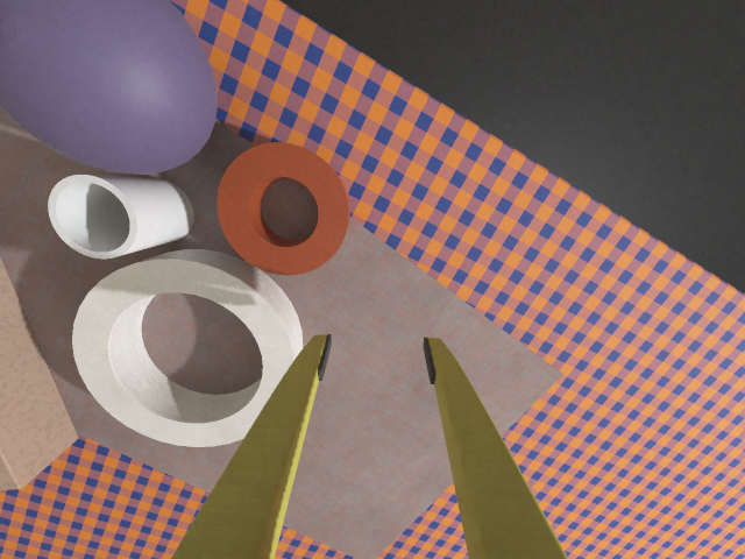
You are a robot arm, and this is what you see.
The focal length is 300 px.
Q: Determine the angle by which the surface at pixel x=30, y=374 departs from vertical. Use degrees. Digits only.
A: 0
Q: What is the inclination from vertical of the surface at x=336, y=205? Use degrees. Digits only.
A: 90
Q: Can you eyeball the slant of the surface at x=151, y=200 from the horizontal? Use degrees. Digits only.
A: 90
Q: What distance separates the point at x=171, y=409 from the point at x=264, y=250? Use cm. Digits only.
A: 11
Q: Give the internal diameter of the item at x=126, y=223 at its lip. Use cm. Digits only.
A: 3
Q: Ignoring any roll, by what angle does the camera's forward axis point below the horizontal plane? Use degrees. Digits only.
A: 73
